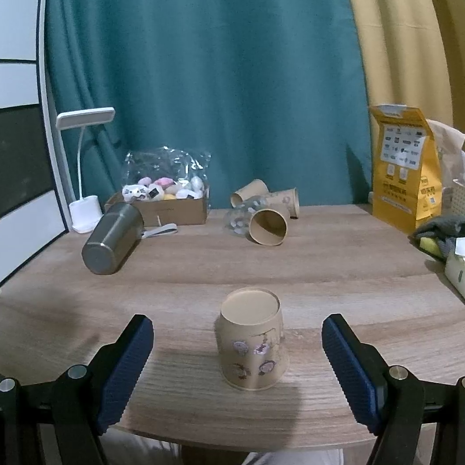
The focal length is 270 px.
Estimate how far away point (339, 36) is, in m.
0.49
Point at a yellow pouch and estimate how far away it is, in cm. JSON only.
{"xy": [406, 163], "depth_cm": 44.5}
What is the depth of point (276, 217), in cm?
50.9
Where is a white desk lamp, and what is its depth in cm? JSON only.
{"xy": [86, 211], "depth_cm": 66.4}
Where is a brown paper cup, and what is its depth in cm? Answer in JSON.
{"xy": [249, 328], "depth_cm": 21.4}
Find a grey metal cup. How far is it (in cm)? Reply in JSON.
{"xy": [117, 231], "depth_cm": 46.9}
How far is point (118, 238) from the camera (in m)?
0.46
